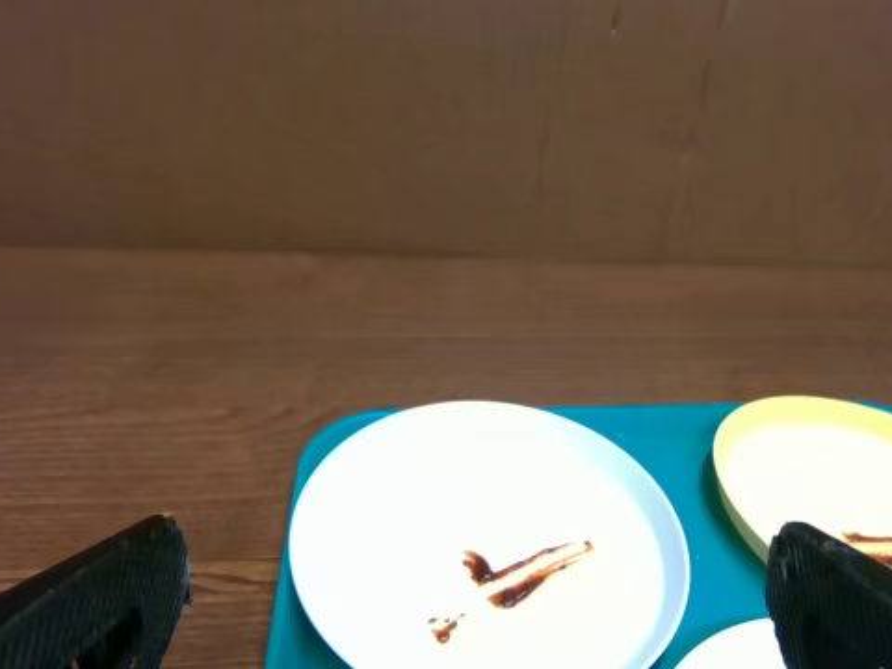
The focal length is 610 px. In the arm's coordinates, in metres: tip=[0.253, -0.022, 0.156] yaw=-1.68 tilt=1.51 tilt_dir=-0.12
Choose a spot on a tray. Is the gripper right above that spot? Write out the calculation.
Tray: at (664, 433)
Spot straight below the gripper: below the image
Offset right in the image ≈ 0.136 m
Offset up in the image ≈ 0.238 m
Image right, in the arm's axes = (cos(yaw), sin(yaw)) = (cos(-1.68), sin(-1.68)) = (-0.109, -0.994)
Image up, in the arm's axes = (-sin(yaw), cos(yaw)) = (0.994, -0.109)
Move = offset right · image right + offset up · image up = 0.136 · (-0.109, -0.994) + 0.238 · (0.994, -0.109) = (0.222, -0.161) m
New position = tip + move = (0.253, -0.022) + (0.222, -0.161) = (0.475, -0.183) m
Distance to move = √(0.222² + (-0.161)²) = 0.274 m
Lined up (within 0.02 m)? 0.274 ≥ 0.02, so no
